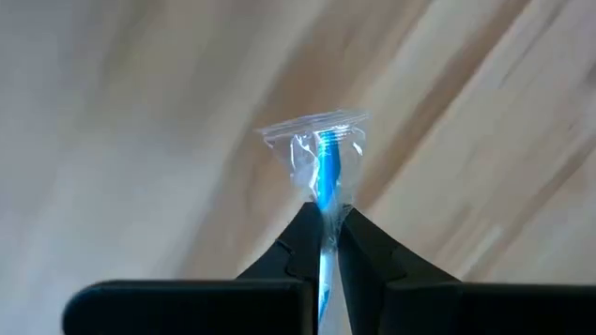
what is distance of pixel (419, 68) to the camera
Answer in a sentence.
Pixel (419, 68) lies at roughly 15.9cm from the camera.
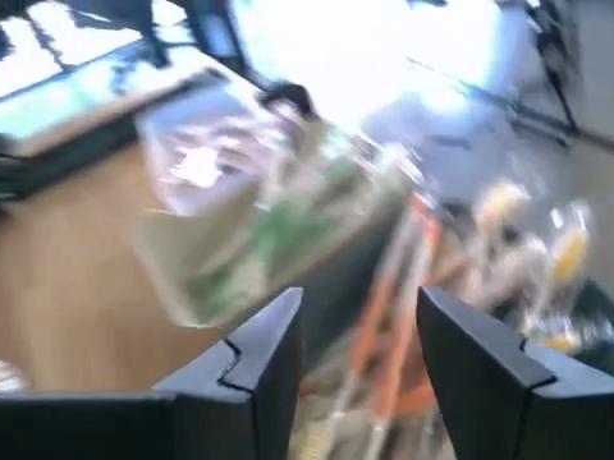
what is distance of pixel (513, 104) to the camera
Answer in a sentence.
Pixel (513, 104) lies at roughly 186.3cm from the camera.
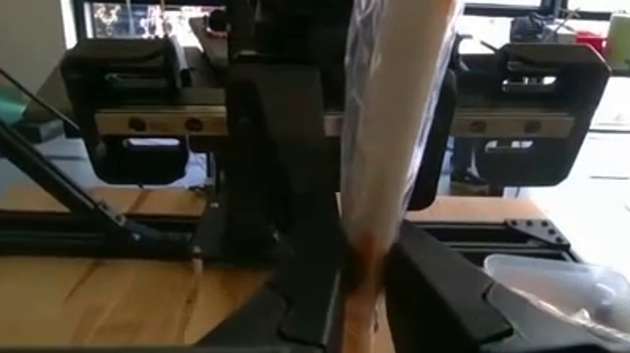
what is distance of pixel (398, 267) to the camera
Answer in a sentence.
Pixel (398, 267) lies at roughly 8.9cm from the camera.
